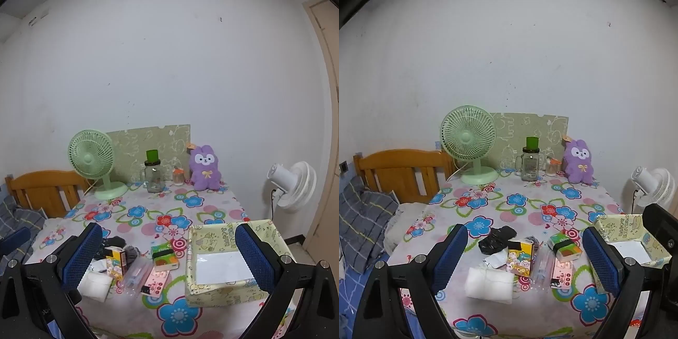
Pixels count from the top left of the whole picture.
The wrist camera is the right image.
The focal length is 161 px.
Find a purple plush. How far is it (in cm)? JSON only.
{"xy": [578, 162], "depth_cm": 68.2}
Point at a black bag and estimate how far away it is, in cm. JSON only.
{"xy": [497, 240], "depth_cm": 34.5}
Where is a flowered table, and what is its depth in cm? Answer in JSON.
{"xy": [548, 209], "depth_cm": 51.5}
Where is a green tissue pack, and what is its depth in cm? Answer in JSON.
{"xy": [566, 247], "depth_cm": 33.2}
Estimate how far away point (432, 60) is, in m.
0.541
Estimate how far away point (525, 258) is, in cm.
28.1
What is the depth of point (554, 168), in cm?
74.1
